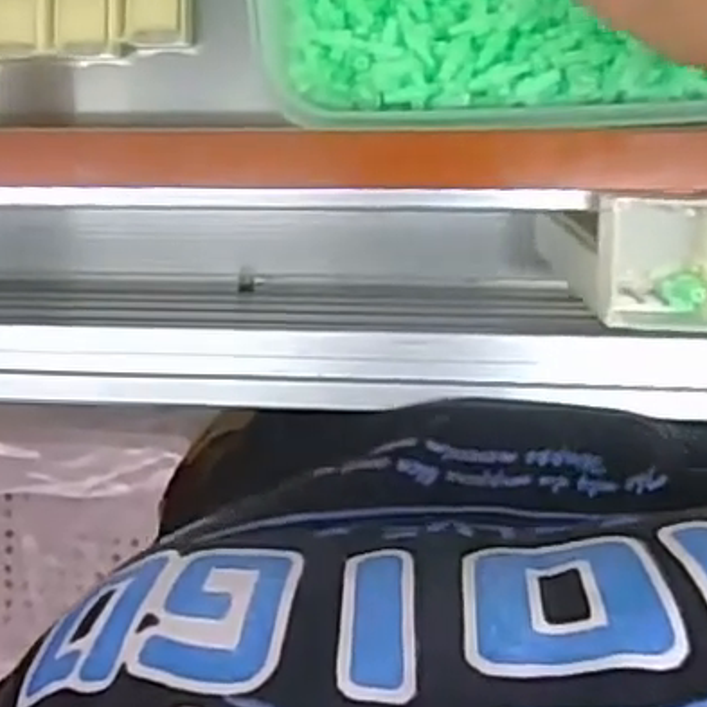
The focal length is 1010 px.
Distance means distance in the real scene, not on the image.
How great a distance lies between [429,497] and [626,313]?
0.300 ft

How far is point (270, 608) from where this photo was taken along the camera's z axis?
259 millimetres

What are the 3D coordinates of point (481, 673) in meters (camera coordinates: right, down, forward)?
(0.027, 0.068, 0.240)

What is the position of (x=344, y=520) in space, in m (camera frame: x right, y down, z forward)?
(-0.003, 0.046, 0.300)

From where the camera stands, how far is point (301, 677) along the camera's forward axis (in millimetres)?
243

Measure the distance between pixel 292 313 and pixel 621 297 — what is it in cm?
20.2

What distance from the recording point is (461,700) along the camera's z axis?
23.8 centimetres

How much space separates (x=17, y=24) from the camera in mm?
459

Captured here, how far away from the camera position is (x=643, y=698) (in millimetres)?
235

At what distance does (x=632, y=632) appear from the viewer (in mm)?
243

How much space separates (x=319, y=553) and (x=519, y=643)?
58 millimetres

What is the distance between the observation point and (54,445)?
0.845 meters

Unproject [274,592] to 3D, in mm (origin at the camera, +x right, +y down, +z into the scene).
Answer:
(-20, 58, 264)

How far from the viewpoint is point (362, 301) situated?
1.661 ft

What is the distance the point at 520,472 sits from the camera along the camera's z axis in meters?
0.332
